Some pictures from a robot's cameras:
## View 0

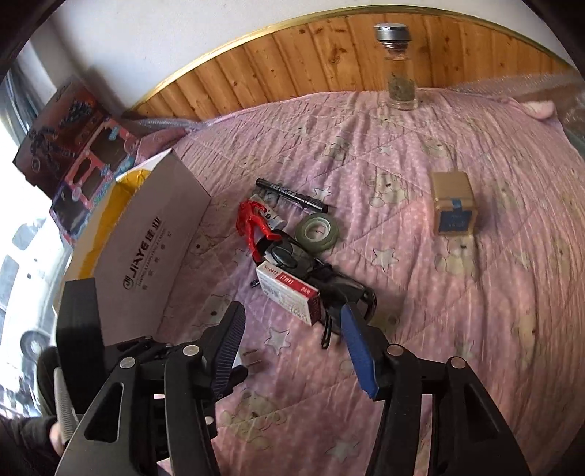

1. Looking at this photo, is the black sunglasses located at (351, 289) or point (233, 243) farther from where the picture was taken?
point (233, 243)
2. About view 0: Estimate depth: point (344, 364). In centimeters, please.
17.5 centimetres
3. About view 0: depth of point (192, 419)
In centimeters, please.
4.4 centimetres
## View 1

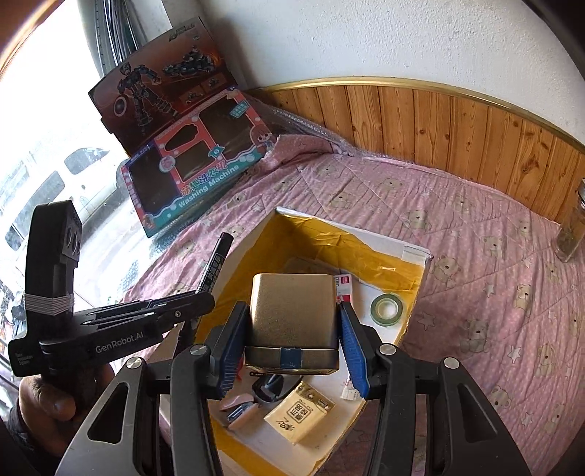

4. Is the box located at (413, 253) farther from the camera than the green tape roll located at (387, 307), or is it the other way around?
the green tape roll
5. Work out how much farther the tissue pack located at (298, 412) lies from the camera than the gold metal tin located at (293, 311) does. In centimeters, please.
10.9 centimetres
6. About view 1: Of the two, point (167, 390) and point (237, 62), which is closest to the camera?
point (167, 390)
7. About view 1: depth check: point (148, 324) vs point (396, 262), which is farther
point (396, 262)
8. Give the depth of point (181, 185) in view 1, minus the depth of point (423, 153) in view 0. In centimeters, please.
31.5 centimetres
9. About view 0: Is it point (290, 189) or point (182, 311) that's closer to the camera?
point (182, 311)
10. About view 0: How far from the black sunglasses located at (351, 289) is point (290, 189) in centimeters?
18.3 centimetres
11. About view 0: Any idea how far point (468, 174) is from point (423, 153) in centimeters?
7.6 centimetres
